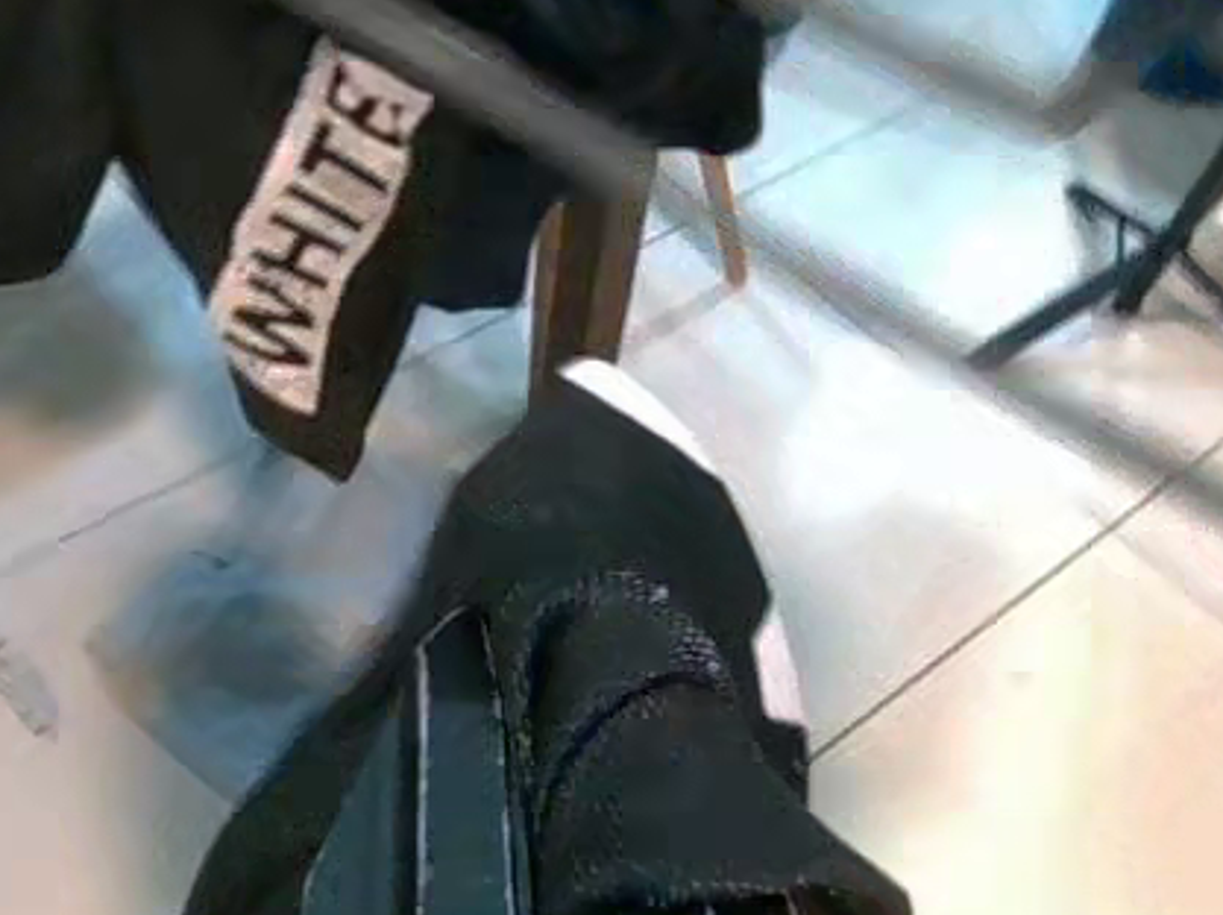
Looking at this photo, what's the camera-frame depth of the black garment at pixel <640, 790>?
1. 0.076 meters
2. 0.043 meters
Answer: 1. 0.076 meters
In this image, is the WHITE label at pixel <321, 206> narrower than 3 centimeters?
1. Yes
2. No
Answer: 2. No
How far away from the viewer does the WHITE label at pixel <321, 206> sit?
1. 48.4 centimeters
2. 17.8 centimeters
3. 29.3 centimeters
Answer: 1. 48.4 centimeters
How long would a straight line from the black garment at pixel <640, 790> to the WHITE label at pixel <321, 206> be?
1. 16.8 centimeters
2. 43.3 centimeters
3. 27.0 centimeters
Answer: 2. 43.3 centimeters
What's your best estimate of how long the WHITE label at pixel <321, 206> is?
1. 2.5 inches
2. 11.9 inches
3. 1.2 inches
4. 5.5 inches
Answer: 4. 5.5 inches
